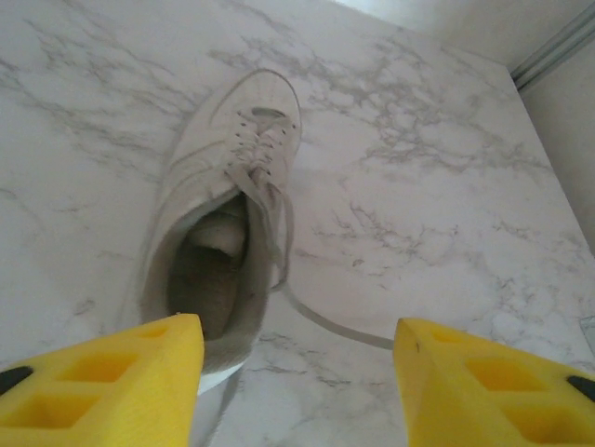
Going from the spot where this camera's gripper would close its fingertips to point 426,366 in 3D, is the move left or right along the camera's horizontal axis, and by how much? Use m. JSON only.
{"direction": "right", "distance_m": 0.026}

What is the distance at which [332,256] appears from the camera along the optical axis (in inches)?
13.23

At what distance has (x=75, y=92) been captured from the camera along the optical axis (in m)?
0.298

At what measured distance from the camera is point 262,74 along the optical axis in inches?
12.71

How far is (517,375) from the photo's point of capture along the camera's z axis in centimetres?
6.8

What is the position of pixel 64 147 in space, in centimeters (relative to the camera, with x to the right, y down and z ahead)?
(-17.7, -5.7, 27.5)

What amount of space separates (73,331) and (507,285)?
432mm

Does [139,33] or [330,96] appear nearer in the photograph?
[139,33]

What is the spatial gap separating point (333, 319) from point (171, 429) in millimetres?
243

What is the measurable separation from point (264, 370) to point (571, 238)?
49.8 centimetres

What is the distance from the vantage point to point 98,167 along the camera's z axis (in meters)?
0.280

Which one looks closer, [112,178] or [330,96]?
[112,178]

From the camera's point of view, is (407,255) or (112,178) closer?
(112,178)

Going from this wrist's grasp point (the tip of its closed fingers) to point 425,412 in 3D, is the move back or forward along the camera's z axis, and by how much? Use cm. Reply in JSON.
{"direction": "back", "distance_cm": 1.9}

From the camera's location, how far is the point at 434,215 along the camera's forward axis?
1.369 feet

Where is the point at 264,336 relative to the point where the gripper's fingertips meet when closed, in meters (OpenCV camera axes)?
(-0.025, 0.058, 0.184)

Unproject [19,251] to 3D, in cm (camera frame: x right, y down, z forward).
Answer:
(-18.1, 2.0, 23.5)

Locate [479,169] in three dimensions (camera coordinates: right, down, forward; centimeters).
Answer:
(25.0, -7.2, 49.5)

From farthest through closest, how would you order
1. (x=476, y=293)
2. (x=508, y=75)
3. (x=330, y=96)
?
(x=508, y=75), (x=330, y=96), (x=476, y=293)

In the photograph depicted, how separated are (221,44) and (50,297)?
0.976ft

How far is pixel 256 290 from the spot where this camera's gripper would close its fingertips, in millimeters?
110

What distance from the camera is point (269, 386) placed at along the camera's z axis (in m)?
0.265

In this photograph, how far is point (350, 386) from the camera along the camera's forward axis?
0.955ft

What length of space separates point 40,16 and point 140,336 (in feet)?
1.193

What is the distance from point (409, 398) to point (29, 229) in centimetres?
26.2

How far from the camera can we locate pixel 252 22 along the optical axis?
1.396 feet

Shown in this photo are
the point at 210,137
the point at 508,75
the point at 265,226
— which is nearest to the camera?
the point at 265,226
